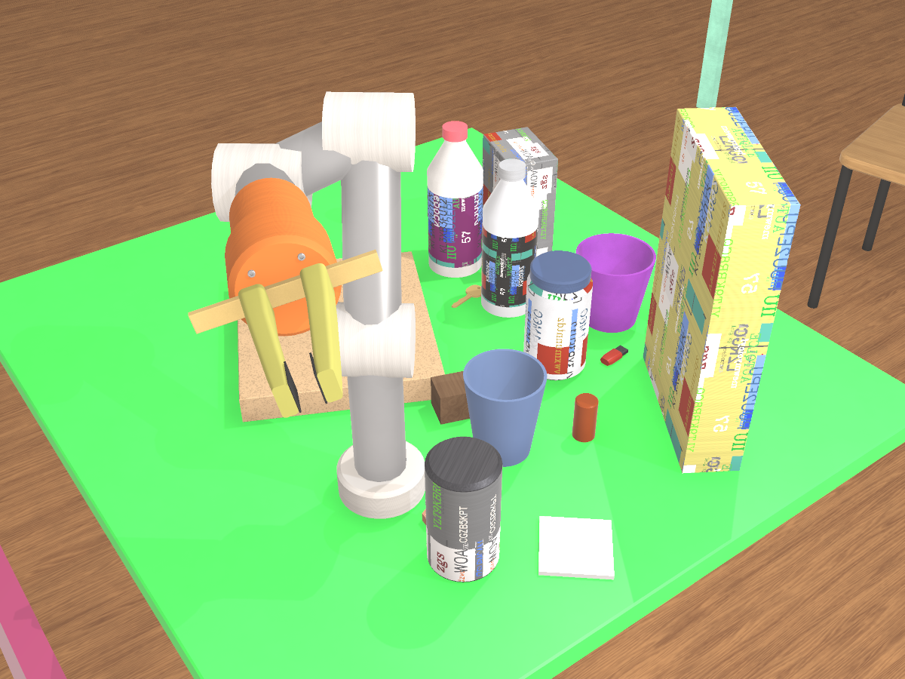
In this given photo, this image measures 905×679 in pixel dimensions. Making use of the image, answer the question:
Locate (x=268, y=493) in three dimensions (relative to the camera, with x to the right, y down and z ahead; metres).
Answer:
(-0.180, 0.150, 1.010)

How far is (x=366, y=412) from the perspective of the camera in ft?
3.022

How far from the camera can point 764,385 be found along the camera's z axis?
113.7 centimetres

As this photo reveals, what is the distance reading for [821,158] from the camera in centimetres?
354.6

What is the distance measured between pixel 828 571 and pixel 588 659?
0.554 metres

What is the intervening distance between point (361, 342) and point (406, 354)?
3.9cm

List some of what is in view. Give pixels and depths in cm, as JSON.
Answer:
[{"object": "cube", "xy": [449, 397], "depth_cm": 107.0}, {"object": "bottle", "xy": [508, 242], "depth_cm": 117.6}]

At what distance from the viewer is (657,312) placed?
1103 millimetres

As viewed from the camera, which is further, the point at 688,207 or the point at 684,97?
the point at 684,97

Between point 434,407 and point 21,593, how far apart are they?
508mm

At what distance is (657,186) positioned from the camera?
3.394m

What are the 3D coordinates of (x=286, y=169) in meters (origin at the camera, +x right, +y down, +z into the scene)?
(-0.132, -0.135, 0.819)

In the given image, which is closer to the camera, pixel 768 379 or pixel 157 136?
pixel 768 379

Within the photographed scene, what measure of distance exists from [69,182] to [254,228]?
300.2cm

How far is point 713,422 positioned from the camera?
0.989m

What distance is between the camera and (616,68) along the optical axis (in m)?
4.174

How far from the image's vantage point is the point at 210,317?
673 mm
